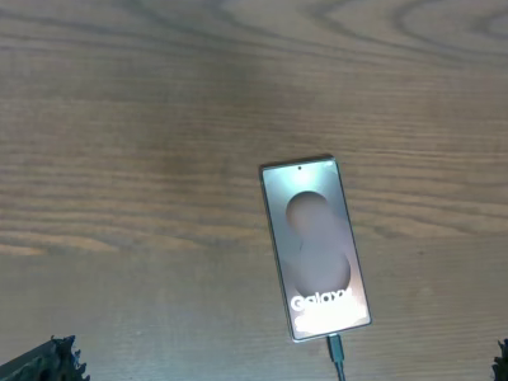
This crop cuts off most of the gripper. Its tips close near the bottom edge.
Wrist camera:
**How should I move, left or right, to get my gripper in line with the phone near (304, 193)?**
right

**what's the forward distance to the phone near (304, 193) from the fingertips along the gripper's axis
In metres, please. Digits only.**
0.291

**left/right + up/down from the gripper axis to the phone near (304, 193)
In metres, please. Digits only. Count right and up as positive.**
[0.025, -0.077]

